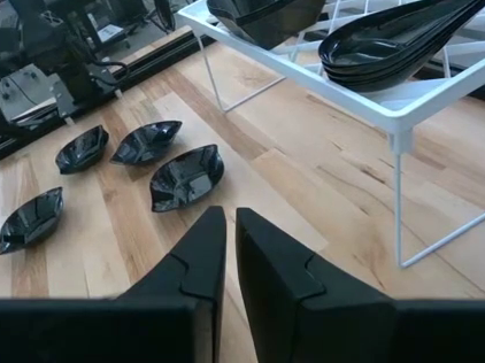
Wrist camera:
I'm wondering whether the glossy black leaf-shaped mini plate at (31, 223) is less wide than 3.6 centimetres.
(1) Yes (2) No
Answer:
2
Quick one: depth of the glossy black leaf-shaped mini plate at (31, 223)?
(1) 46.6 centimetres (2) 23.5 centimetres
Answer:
1
